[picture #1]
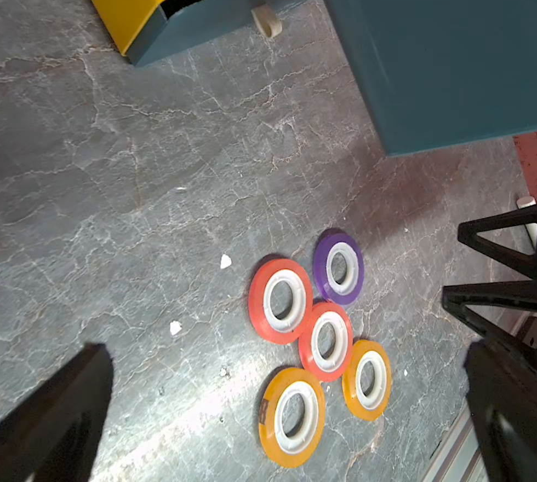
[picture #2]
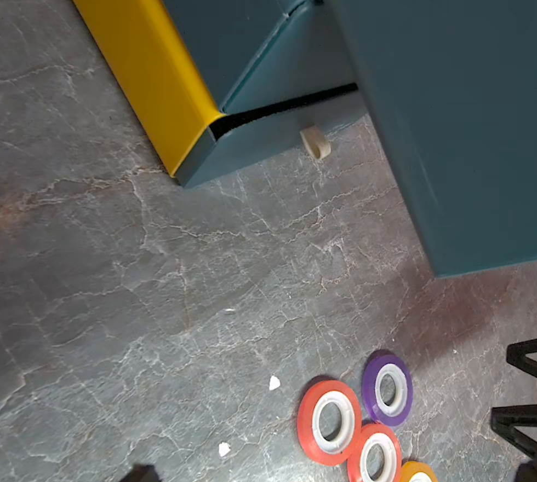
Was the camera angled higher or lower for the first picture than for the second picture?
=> lower
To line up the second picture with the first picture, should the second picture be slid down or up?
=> up
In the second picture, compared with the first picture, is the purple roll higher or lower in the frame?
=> lower
